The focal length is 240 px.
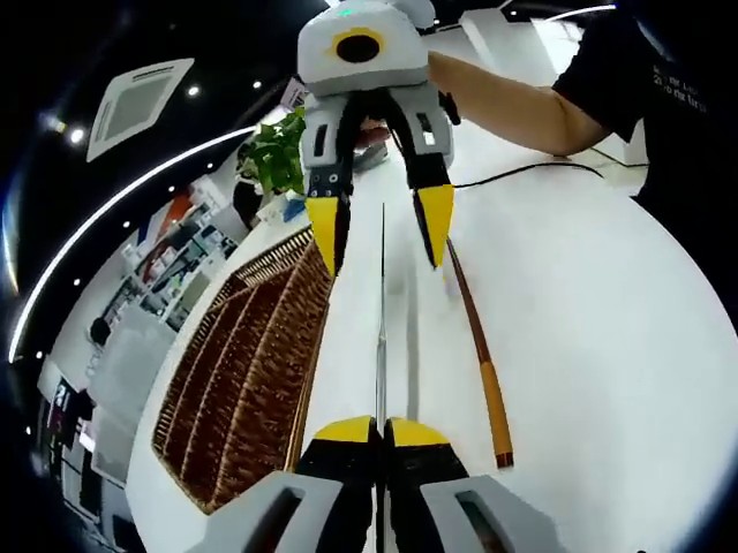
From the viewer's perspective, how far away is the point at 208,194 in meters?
3.661

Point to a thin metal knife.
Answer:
(382, 334)

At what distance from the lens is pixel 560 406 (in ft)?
0.296

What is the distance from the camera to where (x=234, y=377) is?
8.33 inches

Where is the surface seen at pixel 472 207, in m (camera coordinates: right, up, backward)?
(0.104, 0.104, -0.252)

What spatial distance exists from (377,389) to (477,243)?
0.153 meters

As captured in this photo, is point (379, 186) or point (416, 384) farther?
point (379, 186)

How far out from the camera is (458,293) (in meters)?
0.180

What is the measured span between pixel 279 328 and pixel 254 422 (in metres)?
0.081

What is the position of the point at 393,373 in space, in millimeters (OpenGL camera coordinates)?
(8, -51, -159)

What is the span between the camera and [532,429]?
0.092 metres

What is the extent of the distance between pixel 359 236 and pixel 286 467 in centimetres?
29.6

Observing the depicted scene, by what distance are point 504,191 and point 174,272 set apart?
430.6 cm

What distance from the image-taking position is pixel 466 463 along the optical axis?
97 mm

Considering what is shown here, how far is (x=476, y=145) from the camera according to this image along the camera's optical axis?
1.348ft

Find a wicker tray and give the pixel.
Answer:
[248, 369]

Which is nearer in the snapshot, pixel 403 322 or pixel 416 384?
pixel 416 384

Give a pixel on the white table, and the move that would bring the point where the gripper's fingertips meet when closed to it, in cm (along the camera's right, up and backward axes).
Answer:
[575, 346], offset (11.4, 2.3, 1.9)

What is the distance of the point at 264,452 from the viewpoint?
134 millimetres
